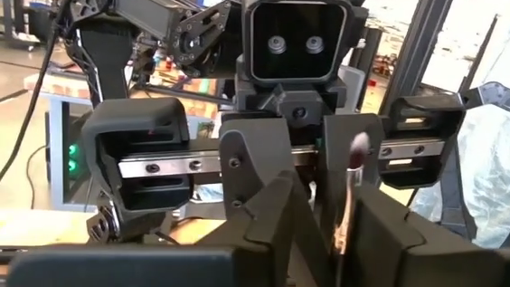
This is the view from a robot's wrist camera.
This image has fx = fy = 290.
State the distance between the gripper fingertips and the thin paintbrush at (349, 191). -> 0.9 in
